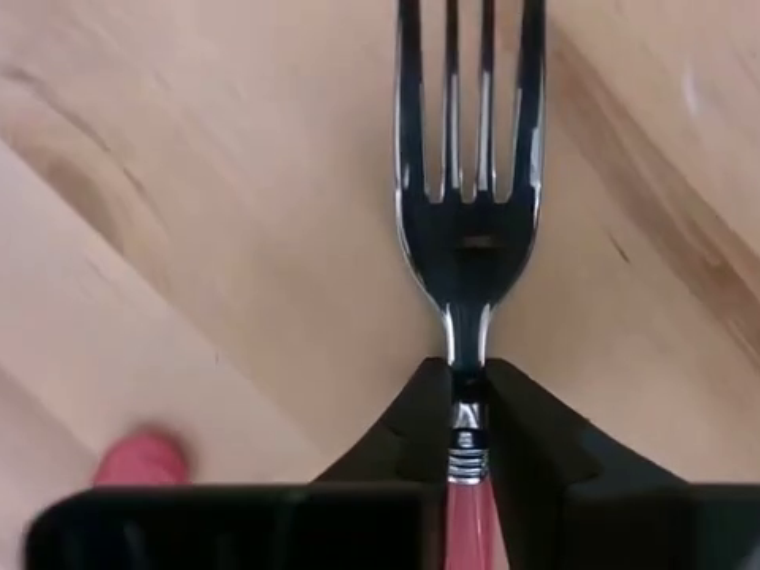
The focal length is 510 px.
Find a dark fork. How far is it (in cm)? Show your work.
Pixel: (467, 238)
Edges: (401, 240), (532, 242)
Size in pixels = √((532 − 401)² + (242 − 240)²) = 131 px
Actual size ≈ 2.3 cm
Distance = focal length × actual size ÷ size in pixels = 510 × 2.3 ÷ 131 = 9.0 cm
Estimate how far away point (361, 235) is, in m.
0.092
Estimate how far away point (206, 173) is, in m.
0.089
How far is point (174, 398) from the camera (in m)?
0.101
